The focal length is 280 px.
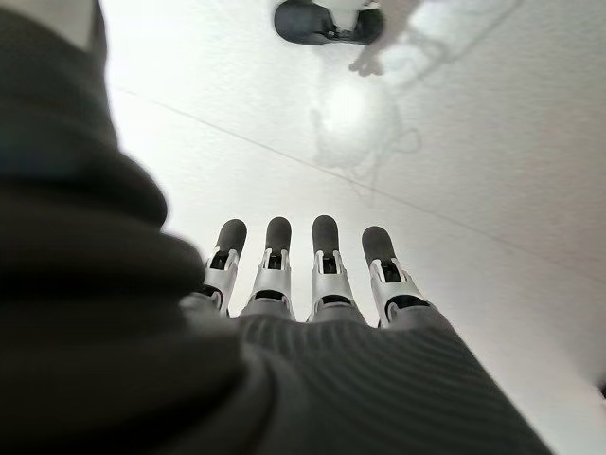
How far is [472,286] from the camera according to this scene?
0.601 meters

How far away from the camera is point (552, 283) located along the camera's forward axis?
0.542 metres

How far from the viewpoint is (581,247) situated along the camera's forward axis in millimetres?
495

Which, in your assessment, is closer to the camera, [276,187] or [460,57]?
[460,57]

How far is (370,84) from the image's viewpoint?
486 millimetres

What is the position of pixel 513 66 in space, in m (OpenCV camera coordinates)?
(0.352, -0.244, 0.414)

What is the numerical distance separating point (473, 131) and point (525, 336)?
0.480 meters

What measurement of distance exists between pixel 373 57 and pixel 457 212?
1.060 feet

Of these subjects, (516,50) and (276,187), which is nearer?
(516,50)

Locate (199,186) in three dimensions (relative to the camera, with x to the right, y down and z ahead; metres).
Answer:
(-0.191, -0.105, 0.674)

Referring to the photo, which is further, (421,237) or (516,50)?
(421,237)

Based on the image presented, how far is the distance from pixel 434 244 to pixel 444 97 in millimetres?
280

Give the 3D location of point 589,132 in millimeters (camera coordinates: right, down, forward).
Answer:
(475, -149, 415)

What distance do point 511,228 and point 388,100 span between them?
331 millimetres

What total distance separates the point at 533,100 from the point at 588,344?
54.5cm

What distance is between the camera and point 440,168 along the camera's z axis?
0.515 m

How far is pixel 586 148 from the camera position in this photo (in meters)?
0.426

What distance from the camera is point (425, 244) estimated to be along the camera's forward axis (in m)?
0.589

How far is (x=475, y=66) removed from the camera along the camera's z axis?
1.407 ft

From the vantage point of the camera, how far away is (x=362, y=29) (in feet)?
1.438

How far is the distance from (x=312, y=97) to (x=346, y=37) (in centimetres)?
10.4
